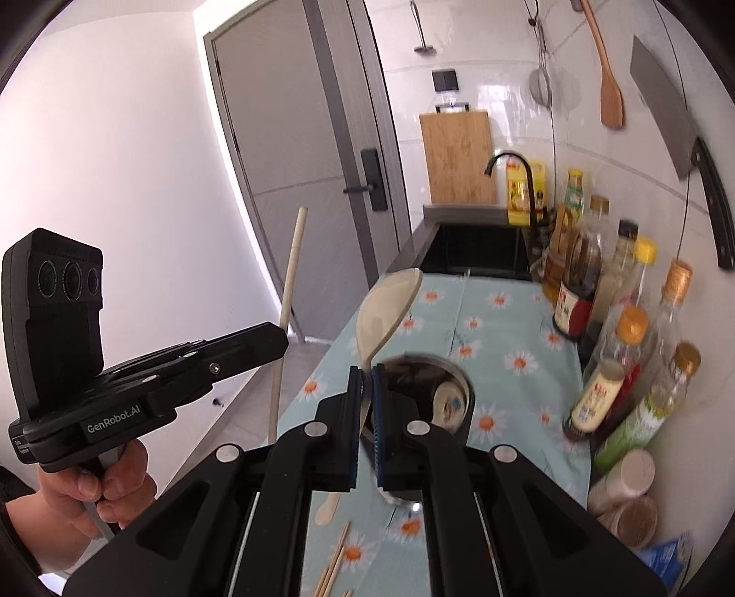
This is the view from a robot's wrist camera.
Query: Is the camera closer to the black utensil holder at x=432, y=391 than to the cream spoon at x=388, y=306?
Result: no
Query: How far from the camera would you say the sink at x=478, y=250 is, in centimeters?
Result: Around 99.1 centimeters.
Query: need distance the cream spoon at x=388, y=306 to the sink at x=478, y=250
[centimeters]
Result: Roughly 97.3 centimeters.
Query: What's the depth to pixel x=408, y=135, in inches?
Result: Looks like 36.4 inches.
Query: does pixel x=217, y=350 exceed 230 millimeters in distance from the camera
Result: no
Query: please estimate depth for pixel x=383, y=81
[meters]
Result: Close to 0.818 meters.
